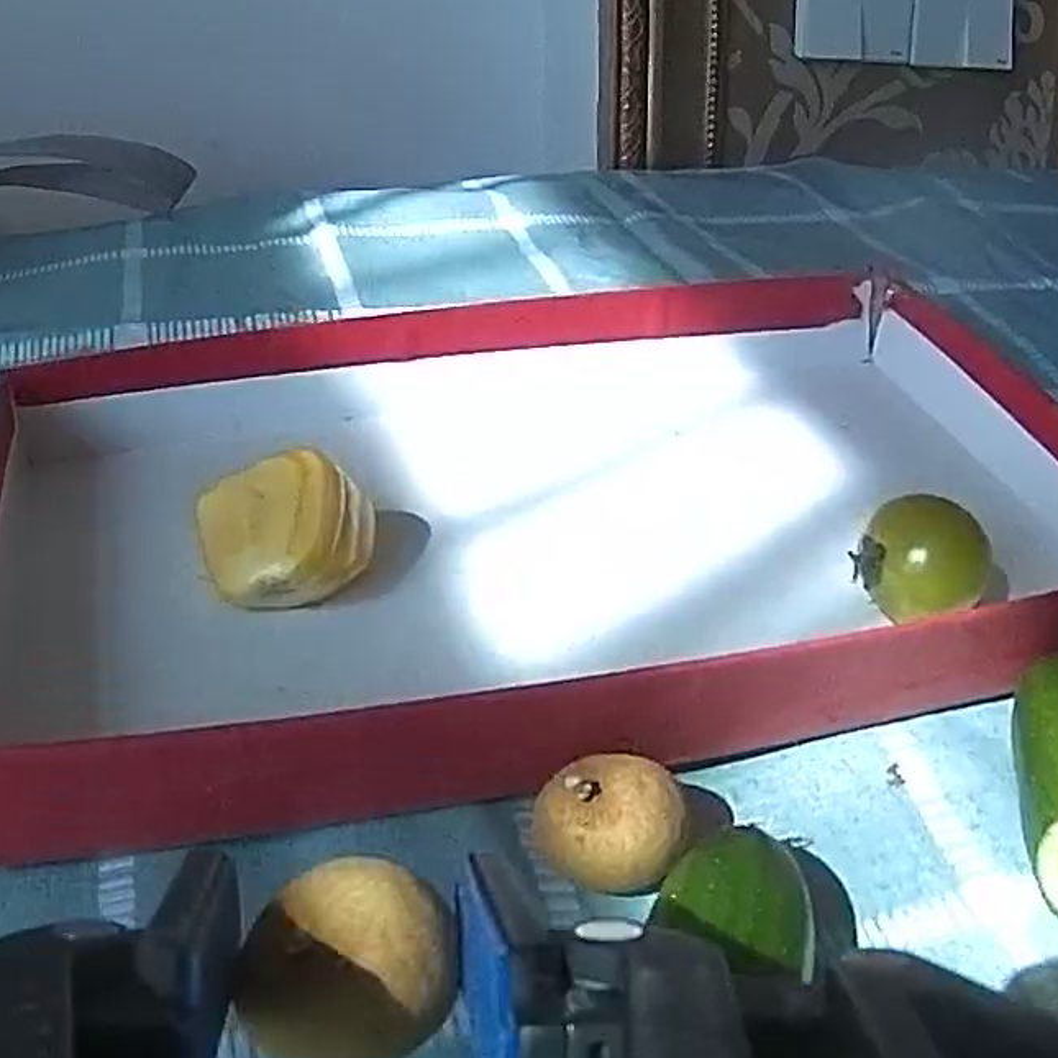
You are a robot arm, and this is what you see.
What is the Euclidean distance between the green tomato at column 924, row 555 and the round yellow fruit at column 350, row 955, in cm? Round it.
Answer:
21 centimeters.
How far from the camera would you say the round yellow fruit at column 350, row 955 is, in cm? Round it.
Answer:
13 centimeters.
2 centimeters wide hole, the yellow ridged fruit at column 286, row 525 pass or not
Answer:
No.
